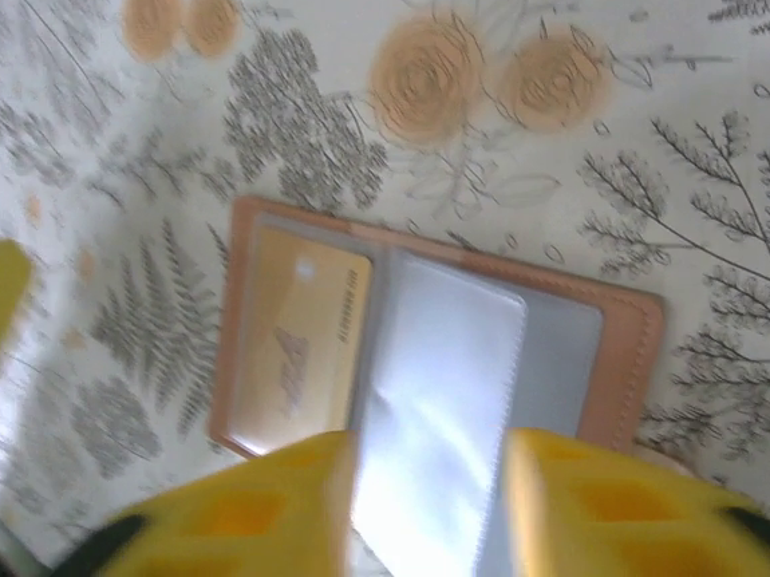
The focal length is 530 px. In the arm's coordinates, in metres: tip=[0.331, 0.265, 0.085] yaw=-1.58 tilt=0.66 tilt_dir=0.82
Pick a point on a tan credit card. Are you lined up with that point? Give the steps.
Tan credit card: pixel (307, 285)
Going straight down, the gripper lands at: (535, 380)
Error right in the image ≈ -0.090 m
Error up in the image ≈ 0.024 m
Image right, in the arm's axes = (cos(yaw), sin(yaw)) = (cos(-1.58), sin(-1.58)) = (-0.009, -1.000)
Image up, in the arm's axes = (-sin(yaw), cos(yaw)) = (1.000, -0.009)
Move = error right · image right + error up · image up = -0.090 · (-0.009, -1.000) + 0.024 · (1.000, -0.009) = (0.025, 0.090) m
Goal = tip + move = (0.331, 0.265) + (0.025, 0.090) = (0.356, 0.355) m
Distance to move = √(0.025² + 0.090²) = 0.093 m
Lined up (within 0.02 m)? 0.093 ≥ 0.02, so no
